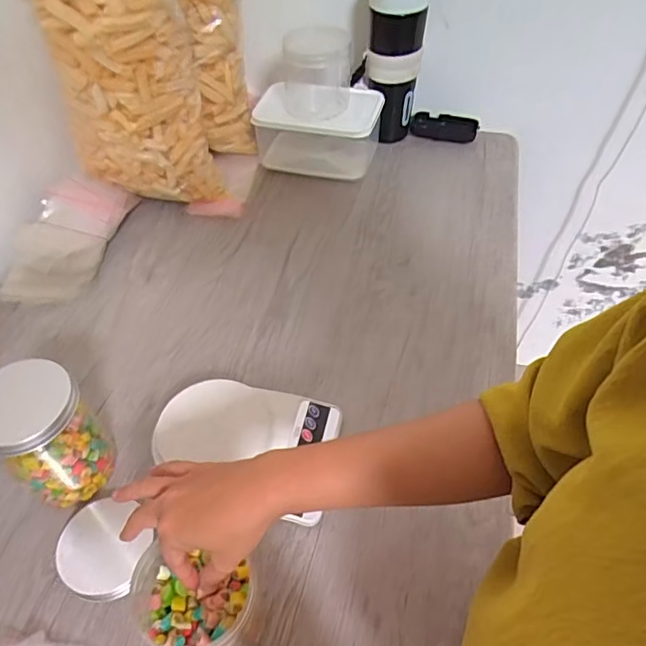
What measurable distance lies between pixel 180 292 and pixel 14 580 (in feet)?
1.24

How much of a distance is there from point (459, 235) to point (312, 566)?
1.620ft

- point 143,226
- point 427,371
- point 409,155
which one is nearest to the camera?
point 427,371

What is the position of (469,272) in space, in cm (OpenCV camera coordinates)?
(19.4, -6.7, 71.4)

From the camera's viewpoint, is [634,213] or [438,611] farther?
[634,213]

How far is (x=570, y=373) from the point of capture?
0.31m

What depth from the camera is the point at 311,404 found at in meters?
0.56

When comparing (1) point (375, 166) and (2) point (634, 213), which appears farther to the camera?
(2) point (634, 213)

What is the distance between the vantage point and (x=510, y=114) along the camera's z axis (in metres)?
0.92

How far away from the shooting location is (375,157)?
2.819ft

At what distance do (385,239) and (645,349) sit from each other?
545 mm

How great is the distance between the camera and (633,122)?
0.91 metres

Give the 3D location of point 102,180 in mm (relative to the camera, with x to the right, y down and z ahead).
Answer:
(-328, -211, 772)

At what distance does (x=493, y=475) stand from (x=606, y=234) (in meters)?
0.91

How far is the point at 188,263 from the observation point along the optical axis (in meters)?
0.73

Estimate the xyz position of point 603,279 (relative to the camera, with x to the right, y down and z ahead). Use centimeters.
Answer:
(61.4, -9.5, 119.5)

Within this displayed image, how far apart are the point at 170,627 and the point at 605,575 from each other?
31.3 centimetres

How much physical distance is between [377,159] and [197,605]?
0.68 m

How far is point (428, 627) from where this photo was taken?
1.423 ft

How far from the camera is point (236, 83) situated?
0.87 m

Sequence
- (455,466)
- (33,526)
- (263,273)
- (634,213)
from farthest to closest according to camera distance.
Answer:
(634,213) > (263,273) > (33,526) > (455,466)

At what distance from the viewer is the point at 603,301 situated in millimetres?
1250
